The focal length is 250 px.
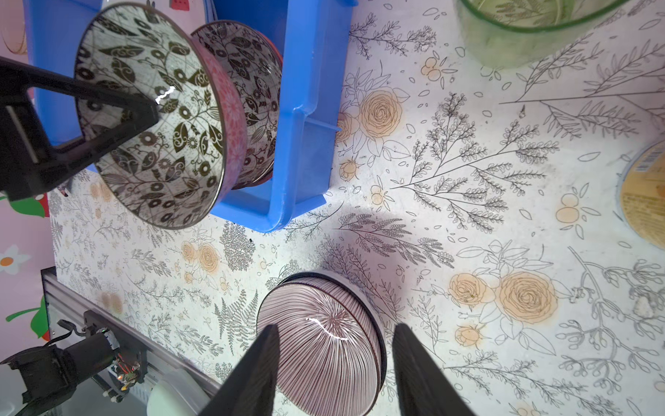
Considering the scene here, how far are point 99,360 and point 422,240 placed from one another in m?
0.590

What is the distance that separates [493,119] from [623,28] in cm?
8.2

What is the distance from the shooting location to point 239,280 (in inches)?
13.03

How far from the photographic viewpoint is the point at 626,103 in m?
0.154

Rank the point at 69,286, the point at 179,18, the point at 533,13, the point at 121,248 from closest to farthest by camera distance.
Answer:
the point at 533,13, the point at 179,18, the point at 121,248, the point at 69,286

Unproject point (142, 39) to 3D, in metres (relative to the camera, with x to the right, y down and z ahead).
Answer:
(-0.115, -0.095, 0.148)

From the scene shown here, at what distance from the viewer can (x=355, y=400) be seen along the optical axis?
20.5cm

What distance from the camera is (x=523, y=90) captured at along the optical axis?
0.175 meters

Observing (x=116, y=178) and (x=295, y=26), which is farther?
(x=116, y=178)

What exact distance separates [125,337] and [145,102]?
483mm

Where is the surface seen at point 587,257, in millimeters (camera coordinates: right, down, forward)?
(181, 32, 175)

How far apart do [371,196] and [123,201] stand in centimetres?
19.2

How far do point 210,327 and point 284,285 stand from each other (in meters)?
0.243

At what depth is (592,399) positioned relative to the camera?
187 mm

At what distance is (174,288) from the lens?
397 mm

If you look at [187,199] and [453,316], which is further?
[453,316]

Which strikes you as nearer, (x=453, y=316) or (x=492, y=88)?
(x=492, y=88)

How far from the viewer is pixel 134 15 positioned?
5.17 inches

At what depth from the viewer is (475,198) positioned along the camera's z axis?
19.9 centimetres

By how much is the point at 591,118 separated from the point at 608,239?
0.257 ft

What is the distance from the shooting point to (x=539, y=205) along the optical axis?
0.182 meters

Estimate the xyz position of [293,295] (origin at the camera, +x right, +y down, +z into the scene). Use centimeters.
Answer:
(-3.3, 7.0, 21.5)

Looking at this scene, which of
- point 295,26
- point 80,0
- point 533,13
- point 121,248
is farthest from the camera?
point 121,248
